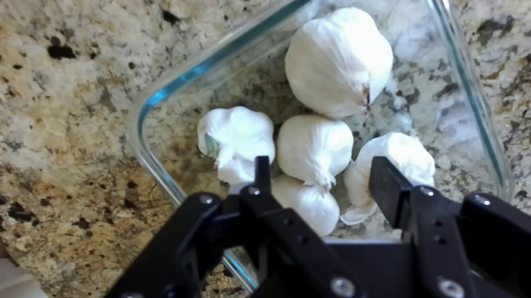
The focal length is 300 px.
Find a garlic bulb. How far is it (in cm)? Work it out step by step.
Position in the image: (316, 139)
Edge pixels: (277, 136), (348, 162)
Apparent span = sqrt((348 - 277)**2 + (162 - 136)**2) = 76 px
Real span ~ 4.8 cm
Depth = focal length * real span / apparent span = 300 * 4.8 / 76 = 18.9 cm
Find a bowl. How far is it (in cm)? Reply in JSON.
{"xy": [430, 106], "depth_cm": 21.0}
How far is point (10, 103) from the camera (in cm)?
21.2
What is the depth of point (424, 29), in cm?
19.2
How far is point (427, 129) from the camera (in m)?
0.216
